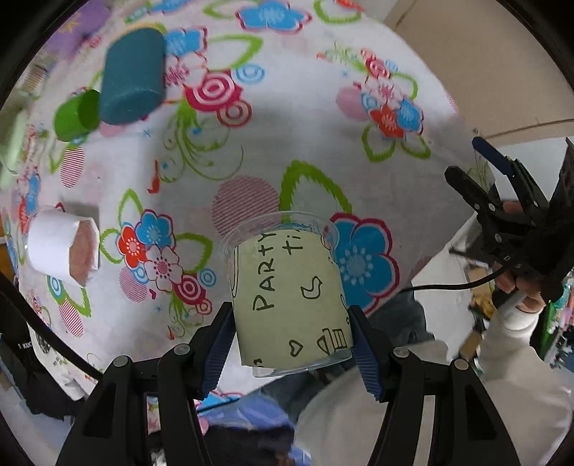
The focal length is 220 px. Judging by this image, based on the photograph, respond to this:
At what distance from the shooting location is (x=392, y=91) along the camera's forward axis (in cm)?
16.3

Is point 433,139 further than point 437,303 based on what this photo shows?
No

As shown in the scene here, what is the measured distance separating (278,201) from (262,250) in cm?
8.4

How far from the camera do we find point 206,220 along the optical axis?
0.174 metres

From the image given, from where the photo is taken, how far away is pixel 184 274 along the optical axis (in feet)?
0.589

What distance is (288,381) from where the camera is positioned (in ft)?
1.287

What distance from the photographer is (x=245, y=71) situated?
0.152m

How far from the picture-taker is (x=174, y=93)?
0.493 ft

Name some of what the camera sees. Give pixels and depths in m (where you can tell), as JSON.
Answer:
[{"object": "clear plastic cup", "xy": [291, 298]}, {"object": "green cap", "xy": [75, 115]}, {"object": "teal bottle", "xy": [133, 75]}, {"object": "white paper-wrapped cup", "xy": [61, 247]}, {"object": "floral table", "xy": [287, 118], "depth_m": 0.164}]

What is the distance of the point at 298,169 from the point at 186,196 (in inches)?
3.84

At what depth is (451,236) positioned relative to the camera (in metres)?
0.190

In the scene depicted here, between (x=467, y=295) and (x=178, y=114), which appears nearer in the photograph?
(x=178, y=114)

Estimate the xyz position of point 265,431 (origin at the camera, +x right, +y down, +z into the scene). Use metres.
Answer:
(-0.084, 0.649, 0.589)

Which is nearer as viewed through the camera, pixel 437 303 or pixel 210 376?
pixel 210 376

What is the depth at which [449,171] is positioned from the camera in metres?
0.137

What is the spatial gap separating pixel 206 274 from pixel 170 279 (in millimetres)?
37

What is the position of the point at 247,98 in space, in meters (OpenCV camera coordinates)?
(-0.036, -0.134, 0.158)

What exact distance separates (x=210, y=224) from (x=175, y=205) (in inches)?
1.47
